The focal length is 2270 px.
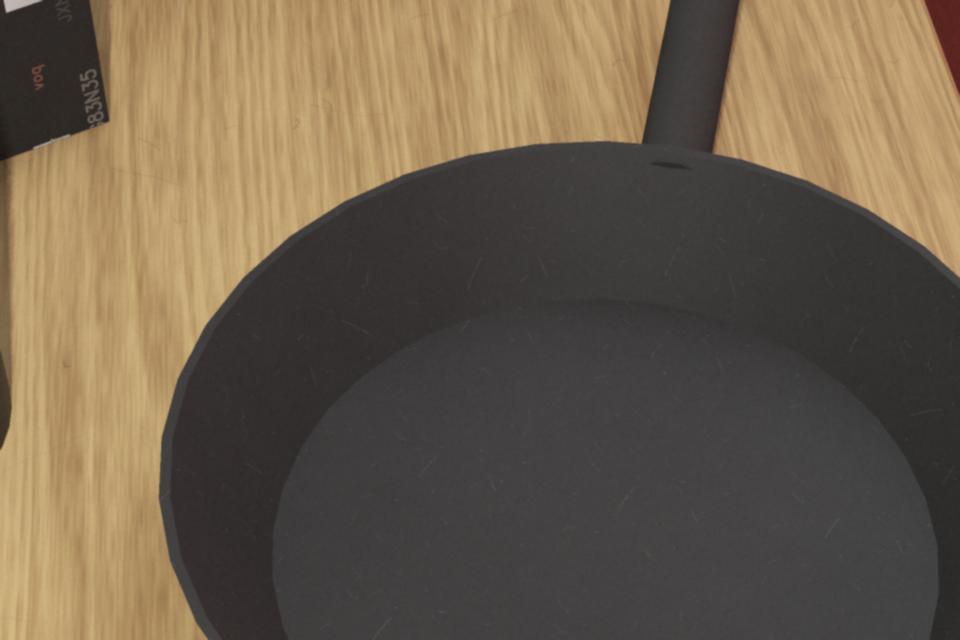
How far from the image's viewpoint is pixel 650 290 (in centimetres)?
69.6

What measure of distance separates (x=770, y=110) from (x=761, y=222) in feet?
0.31

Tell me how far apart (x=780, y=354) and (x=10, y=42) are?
0.26m

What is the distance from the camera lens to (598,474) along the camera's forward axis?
65.1 centimetres

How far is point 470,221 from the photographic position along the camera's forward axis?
0.69 meters

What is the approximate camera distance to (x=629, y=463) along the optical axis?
65.3 cm

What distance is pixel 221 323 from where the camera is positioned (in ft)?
2.09

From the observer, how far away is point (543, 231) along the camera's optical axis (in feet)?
2.27

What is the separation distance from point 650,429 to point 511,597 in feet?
0.24

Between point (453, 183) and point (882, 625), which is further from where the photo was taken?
point (453, 183)

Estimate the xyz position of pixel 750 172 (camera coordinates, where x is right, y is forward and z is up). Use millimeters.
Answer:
(81, 678, 44)

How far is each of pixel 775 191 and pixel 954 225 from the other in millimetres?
81

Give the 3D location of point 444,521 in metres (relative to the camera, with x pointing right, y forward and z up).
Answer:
(-0.010, 0.639, -0.057)

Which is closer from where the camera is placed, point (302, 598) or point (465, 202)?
point (302, 598)

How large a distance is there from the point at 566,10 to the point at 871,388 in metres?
0.20

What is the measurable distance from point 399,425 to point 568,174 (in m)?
0.09

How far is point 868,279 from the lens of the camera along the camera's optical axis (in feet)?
2.18

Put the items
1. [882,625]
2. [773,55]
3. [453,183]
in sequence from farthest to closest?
[773,55]
[453,183]
[882,625]

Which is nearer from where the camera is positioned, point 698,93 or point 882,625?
point 882,625

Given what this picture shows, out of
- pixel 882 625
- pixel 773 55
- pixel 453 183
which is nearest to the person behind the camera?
pixel 882 625

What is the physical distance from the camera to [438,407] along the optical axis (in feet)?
2.19

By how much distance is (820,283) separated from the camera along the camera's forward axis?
0.68m

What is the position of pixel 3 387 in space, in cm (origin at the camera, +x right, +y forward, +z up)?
(-13.9, 66.2, -2.0)
